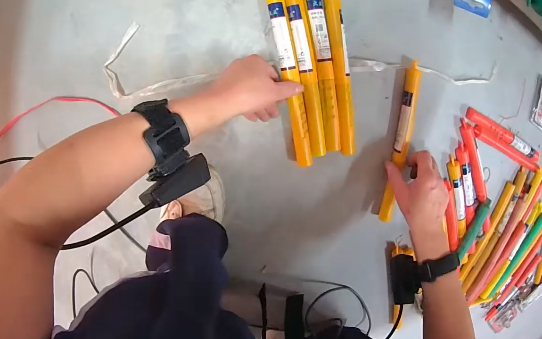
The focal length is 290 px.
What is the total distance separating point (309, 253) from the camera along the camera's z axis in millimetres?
462

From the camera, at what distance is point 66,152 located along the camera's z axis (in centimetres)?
15.9

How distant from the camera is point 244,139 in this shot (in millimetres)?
387

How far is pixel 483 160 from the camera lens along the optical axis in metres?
0.412

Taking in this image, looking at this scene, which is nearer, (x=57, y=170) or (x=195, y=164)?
(x=57, y=170)

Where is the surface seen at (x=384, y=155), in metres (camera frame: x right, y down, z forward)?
(0.164, -0.022, 0.398)

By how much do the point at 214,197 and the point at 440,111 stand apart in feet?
1.177

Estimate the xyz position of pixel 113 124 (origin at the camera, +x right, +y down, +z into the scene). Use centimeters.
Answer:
(-11.5, -3.5, 18.9)

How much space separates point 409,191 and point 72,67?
0.511 m

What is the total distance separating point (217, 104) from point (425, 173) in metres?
0.274

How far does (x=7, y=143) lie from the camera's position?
1.180 feet

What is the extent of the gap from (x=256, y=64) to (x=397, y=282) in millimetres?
330

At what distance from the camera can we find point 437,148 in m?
0.402

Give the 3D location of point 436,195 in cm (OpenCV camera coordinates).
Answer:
(21.4, 3.1, 33.1)

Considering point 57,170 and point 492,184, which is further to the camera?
point 492,184

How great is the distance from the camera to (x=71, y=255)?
1.522ft

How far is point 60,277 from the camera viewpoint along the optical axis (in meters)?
0.470

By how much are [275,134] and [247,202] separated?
4.27 inches

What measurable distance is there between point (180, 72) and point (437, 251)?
0.403 metres

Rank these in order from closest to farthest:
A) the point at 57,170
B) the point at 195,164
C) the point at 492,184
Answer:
the point at 57,170 → the point at 195,164 → the point at 492,184

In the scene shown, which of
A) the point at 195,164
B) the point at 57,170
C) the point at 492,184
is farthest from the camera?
the point at 492,184

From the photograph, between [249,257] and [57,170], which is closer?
[57,170]

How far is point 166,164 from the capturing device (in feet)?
0.790
